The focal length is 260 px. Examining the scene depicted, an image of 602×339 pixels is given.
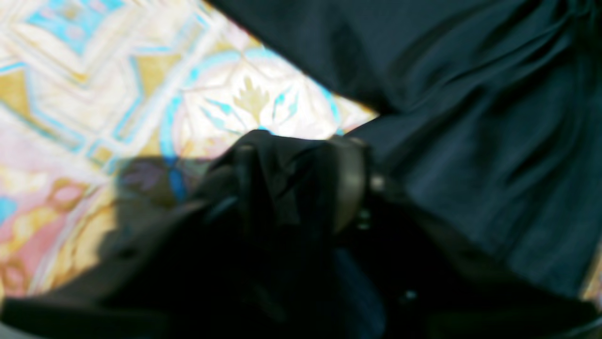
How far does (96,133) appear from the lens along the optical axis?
0.10 meters

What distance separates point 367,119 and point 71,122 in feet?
0.41

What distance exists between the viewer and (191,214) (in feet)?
0.24

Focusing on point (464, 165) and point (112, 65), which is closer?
point (112, 65)

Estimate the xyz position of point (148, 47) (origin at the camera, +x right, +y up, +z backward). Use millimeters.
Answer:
(-63, 50, -102)

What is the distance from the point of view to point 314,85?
0.13m

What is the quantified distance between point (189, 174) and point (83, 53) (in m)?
0.06

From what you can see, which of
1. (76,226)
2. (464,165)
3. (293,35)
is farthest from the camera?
(464,165)

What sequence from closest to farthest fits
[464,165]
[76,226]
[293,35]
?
[76,226], [293,35], [464,165]

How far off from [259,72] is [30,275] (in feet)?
0.38

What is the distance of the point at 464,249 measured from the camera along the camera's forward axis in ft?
0.20

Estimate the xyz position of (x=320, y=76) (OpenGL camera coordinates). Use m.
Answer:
(0.008, 0.048, -0.128)

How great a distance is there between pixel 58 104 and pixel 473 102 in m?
0.20

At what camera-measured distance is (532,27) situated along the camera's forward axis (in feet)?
0.56

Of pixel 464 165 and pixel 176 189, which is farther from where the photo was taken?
pixel 464 165

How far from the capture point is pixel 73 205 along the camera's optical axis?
9.2 cm

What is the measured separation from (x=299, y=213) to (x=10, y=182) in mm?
102

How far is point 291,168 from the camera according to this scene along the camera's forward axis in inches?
4.31

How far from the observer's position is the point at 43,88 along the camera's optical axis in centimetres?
8.9

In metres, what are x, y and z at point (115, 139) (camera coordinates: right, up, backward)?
(-0.073, 0.013, -0.097)

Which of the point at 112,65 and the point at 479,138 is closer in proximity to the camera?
the point at 112,65

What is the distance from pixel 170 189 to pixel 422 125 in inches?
5.10

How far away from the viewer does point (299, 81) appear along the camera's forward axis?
0.13m
